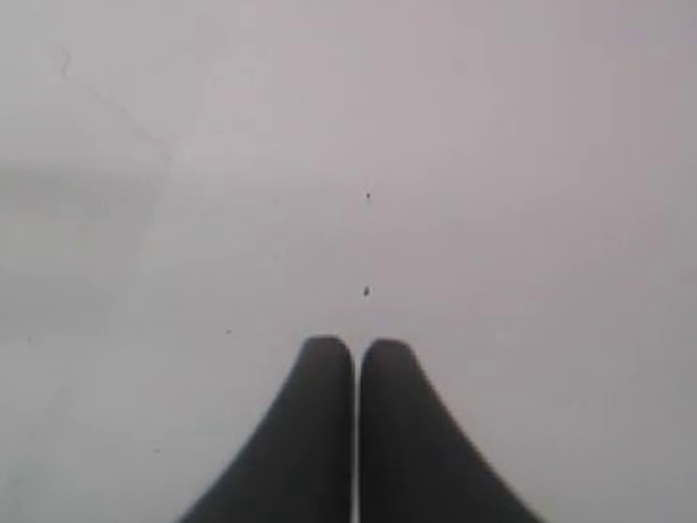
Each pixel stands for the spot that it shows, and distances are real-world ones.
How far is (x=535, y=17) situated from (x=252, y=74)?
147 mm

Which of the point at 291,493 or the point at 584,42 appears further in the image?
the point at 584,42

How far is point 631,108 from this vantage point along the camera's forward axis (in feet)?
1.29

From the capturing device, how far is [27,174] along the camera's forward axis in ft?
1.21

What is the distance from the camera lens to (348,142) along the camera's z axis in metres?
0.38

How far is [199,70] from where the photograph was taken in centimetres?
42.8

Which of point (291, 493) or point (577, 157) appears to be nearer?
point (291, 493)

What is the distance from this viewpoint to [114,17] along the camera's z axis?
18.60 inches

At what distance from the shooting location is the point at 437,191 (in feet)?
1.16

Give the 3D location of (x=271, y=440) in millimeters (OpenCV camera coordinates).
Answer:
(-8, 17, 92)

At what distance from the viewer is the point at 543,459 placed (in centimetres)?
26.0

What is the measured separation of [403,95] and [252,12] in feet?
0.37

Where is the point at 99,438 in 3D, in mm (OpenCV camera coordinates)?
(-71, 50, 270)

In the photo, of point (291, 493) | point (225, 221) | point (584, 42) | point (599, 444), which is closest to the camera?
point (291, 493)

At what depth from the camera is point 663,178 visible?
35.5 centimetres

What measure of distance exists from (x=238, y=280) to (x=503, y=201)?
104 millimetres

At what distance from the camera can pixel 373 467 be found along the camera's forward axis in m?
0.10

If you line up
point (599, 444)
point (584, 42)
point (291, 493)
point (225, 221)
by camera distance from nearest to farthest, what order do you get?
point (291, 493)
point (599, 444)
point (225, 221)
point (584, 42)

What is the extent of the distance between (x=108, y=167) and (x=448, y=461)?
1.005 feet

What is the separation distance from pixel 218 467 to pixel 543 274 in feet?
0.41

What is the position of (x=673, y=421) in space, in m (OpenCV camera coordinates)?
(0.091, 0.045, 0.269)

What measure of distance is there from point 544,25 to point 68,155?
23.5cm

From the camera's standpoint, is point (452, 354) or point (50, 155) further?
point (50, 155)
